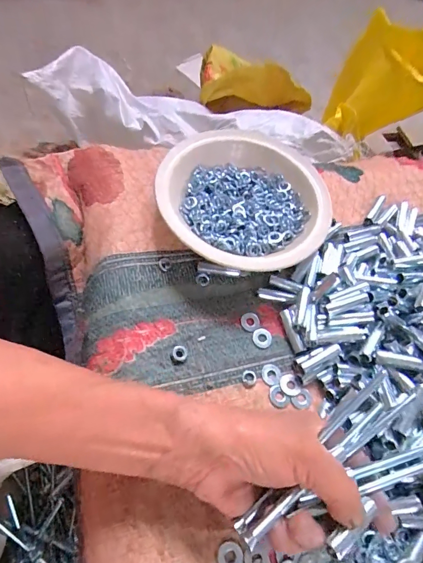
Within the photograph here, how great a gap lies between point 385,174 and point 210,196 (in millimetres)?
242

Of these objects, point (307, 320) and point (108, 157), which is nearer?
point (307, 320)

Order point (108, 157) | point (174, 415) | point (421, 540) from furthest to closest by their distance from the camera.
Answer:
point (108, 157) > point (421, 540) > point (174, 415)

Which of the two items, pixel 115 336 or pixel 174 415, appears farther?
pixel 115 336

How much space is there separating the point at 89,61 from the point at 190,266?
630mm

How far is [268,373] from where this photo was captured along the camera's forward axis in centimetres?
33.3

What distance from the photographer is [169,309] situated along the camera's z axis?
0.341 metres

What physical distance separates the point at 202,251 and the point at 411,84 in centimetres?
75.6

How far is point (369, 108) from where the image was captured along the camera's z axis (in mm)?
876

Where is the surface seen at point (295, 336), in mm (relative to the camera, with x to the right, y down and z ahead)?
(78, 51, 344)

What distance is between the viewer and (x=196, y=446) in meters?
0.223

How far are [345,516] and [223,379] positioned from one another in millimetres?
135

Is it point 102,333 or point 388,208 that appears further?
point 388,208

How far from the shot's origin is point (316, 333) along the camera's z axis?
0.344 meters

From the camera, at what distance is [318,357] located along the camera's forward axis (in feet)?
1.074

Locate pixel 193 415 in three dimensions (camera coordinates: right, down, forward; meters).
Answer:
(-0.011, 0.083, 0.231)

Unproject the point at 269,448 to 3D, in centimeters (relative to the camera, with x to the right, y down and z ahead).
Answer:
(3.4, 10.0, 22.2)

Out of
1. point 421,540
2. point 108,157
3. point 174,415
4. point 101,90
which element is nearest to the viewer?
point 174,415

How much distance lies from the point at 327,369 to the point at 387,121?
77.6 centimetres

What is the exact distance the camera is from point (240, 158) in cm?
40.3

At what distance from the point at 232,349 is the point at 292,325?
0.203ft

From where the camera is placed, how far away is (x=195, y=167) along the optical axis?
0.385 meters

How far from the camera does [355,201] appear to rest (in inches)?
17.20
